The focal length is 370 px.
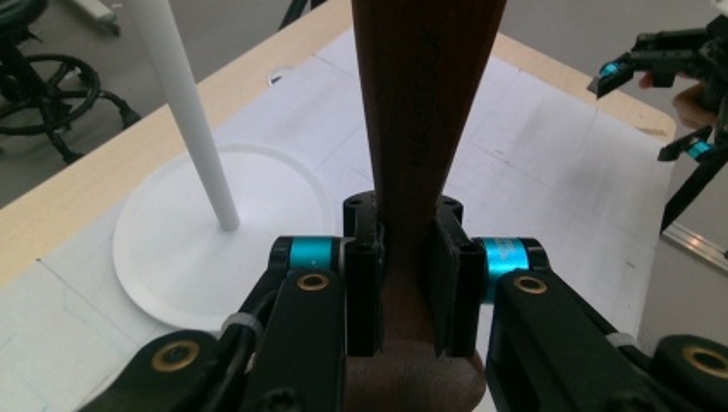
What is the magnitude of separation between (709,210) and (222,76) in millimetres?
1681

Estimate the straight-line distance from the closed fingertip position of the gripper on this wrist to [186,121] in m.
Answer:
0.189

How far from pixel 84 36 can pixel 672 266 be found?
224.6cm

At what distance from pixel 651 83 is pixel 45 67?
1580 mm

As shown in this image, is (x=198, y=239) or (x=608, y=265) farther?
(x=608, y=265)

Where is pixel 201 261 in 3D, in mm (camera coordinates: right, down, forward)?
(-150, 52, 344)

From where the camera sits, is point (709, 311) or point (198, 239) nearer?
point (198, 239)

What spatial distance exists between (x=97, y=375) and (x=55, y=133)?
1.059 metres

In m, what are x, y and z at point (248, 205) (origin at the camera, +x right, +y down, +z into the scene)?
(-0.119, -0.001, 0.381)

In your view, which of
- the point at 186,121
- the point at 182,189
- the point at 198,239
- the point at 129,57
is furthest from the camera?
the point at 129,57

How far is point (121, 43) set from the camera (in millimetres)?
1428

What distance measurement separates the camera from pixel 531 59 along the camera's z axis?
619mm

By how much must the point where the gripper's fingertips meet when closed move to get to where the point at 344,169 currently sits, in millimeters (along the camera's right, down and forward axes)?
(-33, -50, 320)

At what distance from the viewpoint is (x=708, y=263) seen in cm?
122.2

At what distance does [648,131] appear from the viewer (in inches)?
21.64

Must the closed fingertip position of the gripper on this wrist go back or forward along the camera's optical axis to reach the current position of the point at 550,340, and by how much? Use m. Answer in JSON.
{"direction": "back", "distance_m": 0.060}

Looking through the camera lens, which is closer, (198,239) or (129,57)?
(198,239)

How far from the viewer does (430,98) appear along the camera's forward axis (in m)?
0.068

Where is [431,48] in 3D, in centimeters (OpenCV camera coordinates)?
(1.1, -2.6, 6.2)

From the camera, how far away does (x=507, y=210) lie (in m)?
0.432

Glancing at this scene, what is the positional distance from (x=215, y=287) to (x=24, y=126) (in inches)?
46.95

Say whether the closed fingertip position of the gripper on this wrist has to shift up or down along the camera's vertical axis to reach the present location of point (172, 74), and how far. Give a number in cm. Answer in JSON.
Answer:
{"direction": "up", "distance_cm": 8.1}

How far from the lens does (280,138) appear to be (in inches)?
17.52

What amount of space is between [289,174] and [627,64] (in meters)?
0.372

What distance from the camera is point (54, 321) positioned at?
0.311 meters

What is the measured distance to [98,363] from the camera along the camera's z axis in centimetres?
29.9

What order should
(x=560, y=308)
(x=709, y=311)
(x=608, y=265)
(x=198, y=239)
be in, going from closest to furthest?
(x=560, y=308) < (x=198, y=239) < (x=608, y=265) < (x=709, y=311)
